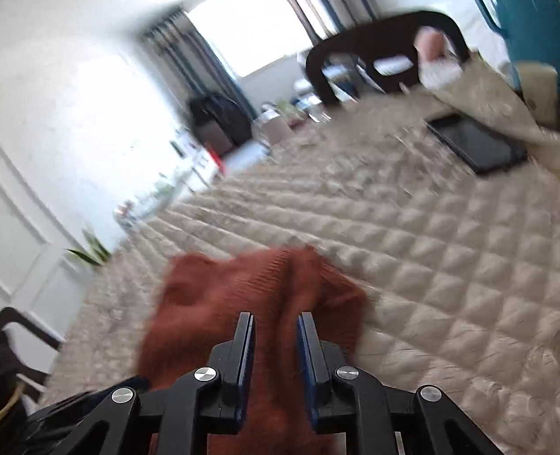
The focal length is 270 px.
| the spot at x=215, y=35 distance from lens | 10.3 feet |
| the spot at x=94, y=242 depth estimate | 4.9 feet |
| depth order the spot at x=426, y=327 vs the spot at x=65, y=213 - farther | the spot at x=65, y=213 |
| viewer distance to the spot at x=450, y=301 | 0.5 feet |
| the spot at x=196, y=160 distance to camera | 8.3 feet |
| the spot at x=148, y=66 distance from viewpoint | 9.9 feet |
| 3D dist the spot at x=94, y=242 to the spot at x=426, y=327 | 6.2 feet |
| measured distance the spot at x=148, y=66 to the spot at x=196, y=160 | 6.5 feet |
